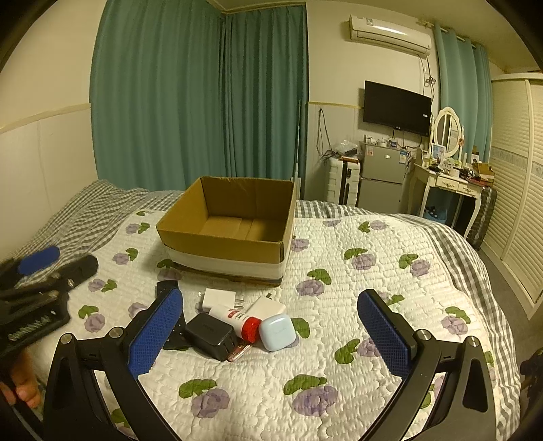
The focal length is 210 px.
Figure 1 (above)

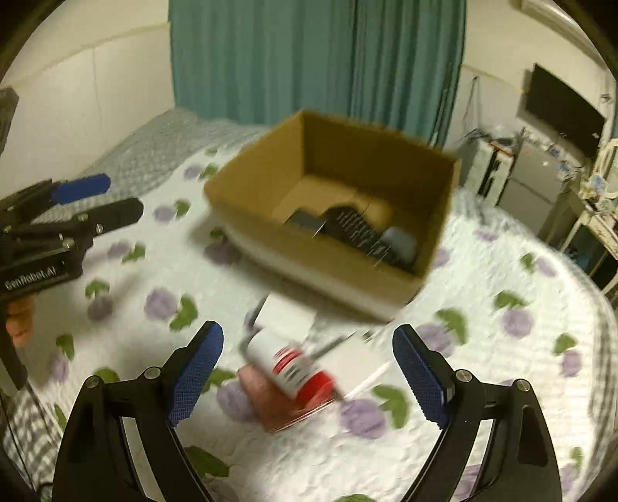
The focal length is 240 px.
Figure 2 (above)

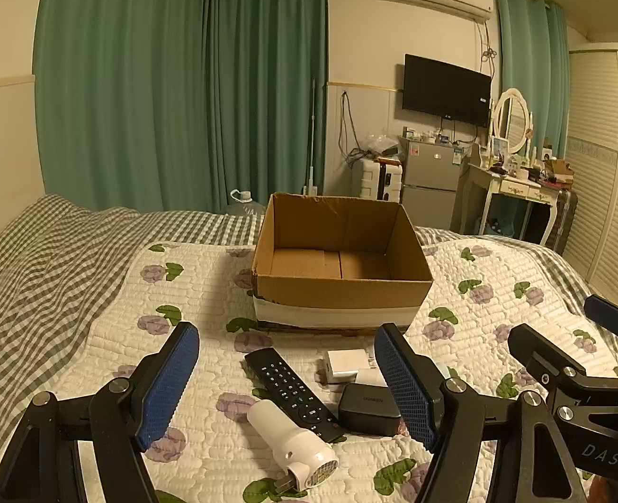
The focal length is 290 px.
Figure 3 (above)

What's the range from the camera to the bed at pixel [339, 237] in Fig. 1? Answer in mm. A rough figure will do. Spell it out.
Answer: four hundred fifty millimetres
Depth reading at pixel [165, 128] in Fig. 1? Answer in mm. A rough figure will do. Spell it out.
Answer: one thousand two hundred eighty-three millimetres
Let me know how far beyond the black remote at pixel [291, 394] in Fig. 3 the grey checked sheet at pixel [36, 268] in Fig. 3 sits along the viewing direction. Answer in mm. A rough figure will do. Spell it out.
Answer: eighty-nine millimetres
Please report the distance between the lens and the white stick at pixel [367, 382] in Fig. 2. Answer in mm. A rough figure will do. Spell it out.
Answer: one hundred eighty-two millimetres
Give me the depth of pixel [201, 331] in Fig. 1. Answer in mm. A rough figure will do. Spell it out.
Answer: two hundred thirty-nine millimetres
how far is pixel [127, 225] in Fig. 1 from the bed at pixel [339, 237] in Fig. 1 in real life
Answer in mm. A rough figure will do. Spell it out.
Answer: five hundred forty-six millimetres
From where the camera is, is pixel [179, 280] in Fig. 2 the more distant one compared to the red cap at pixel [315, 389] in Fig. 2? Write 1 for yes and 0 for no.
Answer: 1
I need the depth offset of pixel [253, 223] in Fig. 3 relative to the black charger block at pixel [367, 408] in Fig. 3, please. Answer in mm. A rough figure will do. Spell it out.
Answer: three hundred fifty-one millimetres
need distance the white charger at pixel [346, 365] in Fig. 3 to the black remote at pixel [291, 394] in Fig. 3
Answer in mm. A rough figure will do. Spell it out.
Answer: seventy-nine millimetres
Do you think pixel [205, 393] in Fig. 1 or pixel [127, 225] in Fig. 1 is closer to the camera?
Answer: pixel [205, 393] in Fig. 1
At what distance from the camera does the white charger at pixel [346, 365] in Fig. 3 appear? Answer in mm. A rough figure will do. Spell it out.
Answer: three hundred thirty-five millimetres
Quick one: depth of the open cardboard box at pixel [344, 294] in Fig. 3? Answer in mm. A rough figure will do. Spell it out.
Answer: three hundred twenty-seven millimetres
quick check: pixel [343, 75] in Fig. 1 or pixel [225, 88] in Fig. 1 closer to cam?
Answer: pixel [343, 75] in Fig. 1
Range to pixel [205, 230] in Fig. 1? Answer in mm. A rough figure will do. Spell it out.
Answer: four hundred seventy-nine millimetres
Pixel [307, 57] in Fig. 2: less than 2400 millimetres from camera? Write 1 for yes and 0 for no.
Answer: 1
